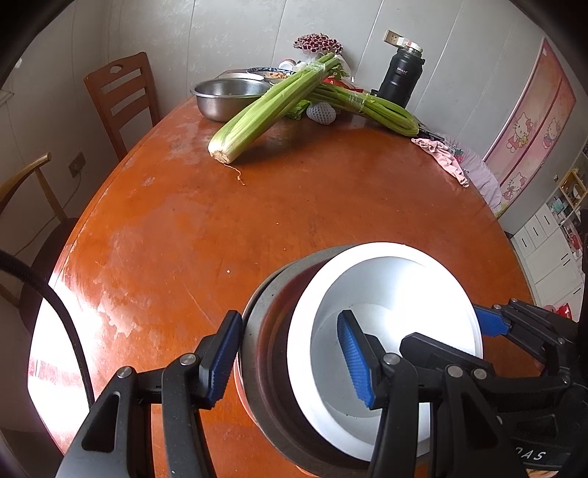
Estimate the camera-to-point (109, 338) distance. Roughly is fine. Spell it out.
Fourteen centimetres.
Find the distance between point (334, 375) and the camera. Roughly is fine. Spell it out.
Twelve centimetres.
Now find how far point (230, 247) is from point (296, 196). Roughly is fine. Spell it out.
Eleven centimetres.
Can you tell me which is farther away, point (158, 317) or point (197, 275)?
Point (197, 275).
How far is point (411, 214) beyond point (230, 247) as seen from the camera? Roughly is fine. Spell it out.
Nine centimetres.
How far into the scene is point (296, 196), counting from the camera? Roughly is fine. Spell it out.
Twenty-seven centimetres.
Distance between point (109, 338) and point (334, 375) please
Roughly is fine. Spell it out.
Eighteen centimetres.
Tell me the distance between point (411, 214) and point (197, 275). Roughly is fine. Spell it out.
Thirty centimetres.
